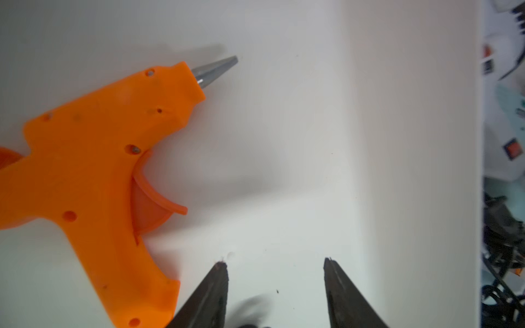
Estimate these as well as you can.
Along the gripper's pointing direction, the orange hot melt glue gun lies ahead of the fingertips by 6 mm.
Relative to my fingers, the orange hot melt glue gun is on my left.
